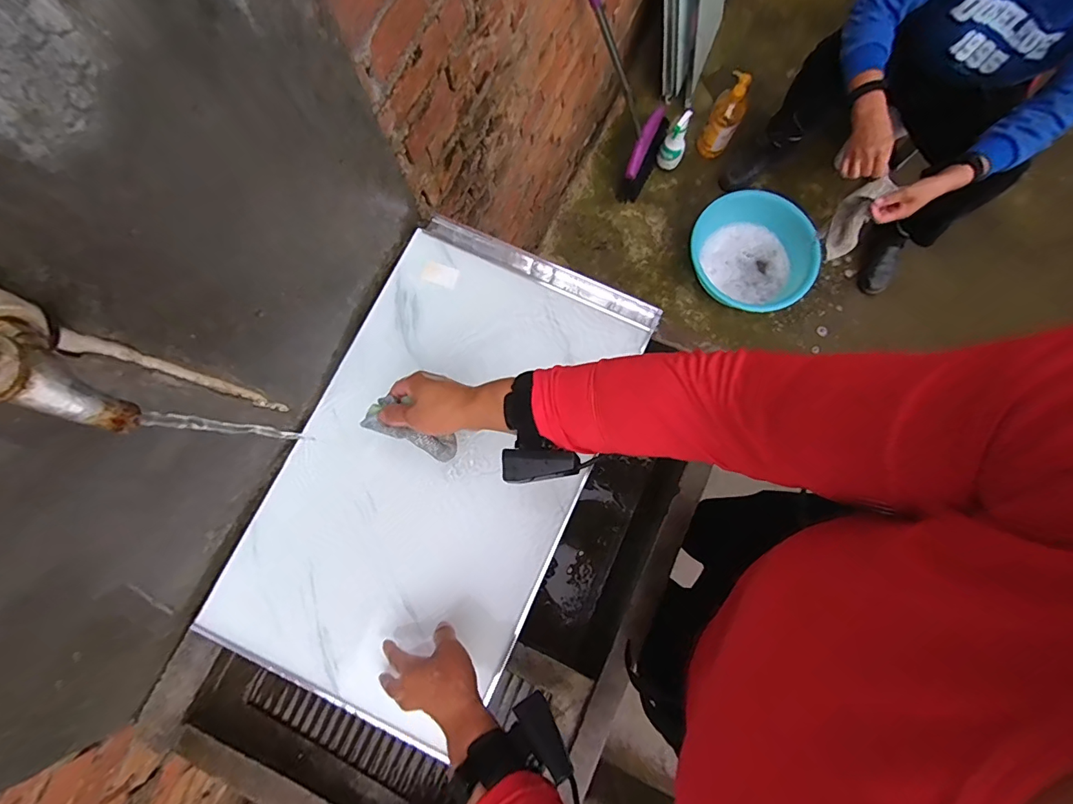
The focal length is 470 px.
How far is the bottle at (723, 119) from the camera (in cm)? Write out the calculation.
Opposite edges: (748, 72), (705, 158)
Real size ≈ 30.0 cm
Size in the image = √((748 - 705)² + (158 - 72)²) = 96 px
Depth = focal length · real size / size in the image = 470 · 30.0 / 96 = 146.9 cm
